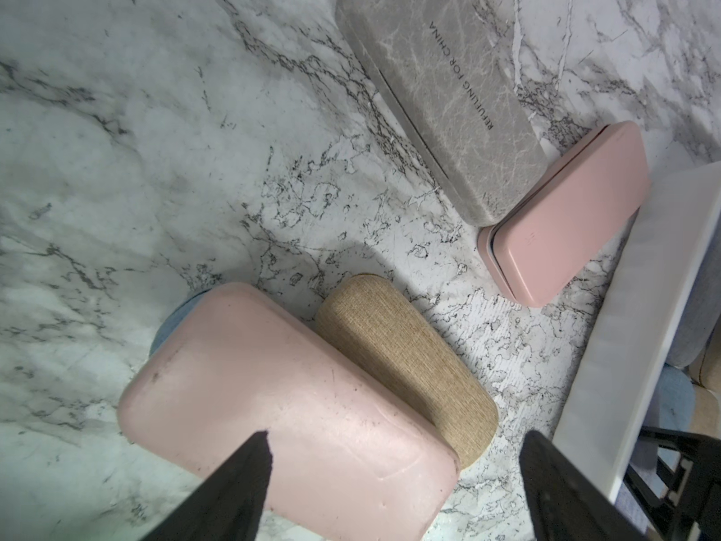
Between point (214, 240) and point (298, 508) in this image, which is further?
point (214, 240)

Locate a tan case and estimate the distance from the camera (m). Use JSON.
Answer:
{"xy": [396, 355], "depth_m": 0.181}

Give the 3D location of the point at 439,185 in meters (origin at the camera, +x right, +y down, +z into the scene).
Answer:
(0.059, -0.058, 0.218)

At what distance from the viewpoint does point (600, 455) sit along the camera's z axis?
205mm

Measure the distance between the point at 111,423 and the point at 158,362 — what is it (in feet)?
0.31

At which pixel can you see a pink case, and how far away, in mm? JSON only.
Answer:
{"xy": [276, 374], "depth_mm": 134}

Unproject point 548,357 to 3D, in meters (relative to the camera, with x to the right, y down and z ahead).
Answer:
(0.172, 0.075, 0.260)

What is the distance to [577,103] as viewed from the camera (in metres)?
0.24

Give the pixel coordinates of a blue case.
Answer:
(168,323)

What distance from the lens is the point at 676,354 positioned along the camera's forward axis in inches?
9.86

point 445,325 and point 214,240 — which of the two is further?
point 445,325

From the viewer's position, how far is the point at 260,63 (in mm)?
184

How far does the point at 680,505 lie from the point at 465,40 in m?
0.30

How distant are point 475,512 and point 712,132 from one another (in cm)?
44.0

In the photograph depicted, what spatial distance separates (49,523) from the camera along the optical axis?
0.583 ft

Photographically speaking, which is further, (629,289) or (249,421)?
(629,289)

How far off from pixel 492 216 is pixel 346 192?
9.8 cm

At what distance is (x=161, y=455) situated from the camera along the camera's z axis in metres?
0.13

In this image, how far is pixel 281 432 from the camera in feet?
0.45

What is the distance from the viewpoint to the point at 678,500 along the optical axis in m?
0.17
